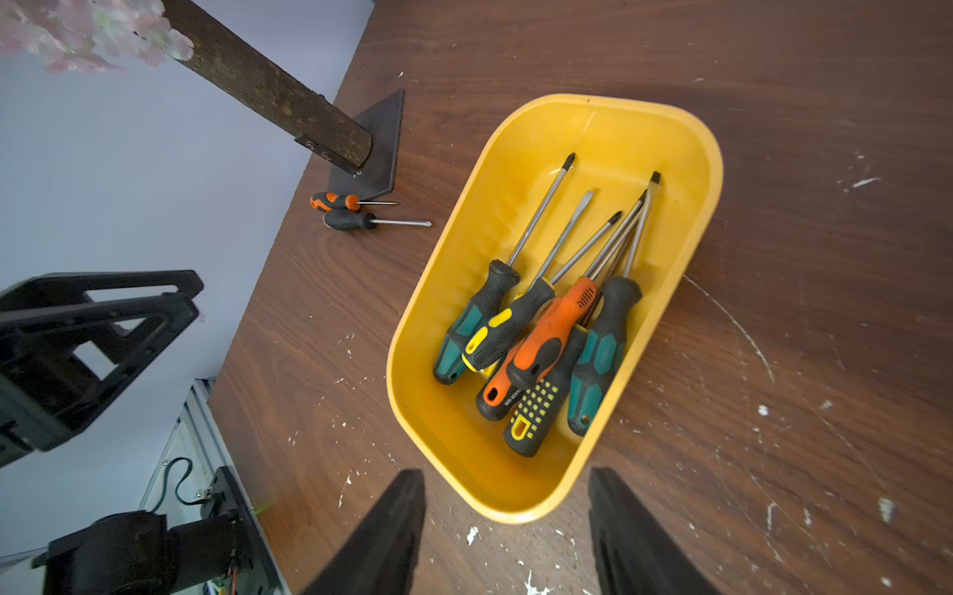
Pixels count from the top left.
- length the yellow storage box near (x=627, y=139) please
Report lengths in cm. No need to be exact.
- Approx. 25 centimetres.
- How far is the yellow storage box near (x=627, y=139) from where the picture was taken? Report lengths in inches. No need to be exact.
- Approx. 9 inches.
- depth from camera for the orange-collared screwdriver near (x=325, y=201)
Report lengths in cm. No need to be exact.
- Approx. 46 centimetres.
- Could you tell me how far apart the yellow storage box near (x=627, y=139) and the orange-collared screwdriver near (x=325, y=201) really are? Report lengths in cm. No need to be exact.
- Approx. 40 centimetres.
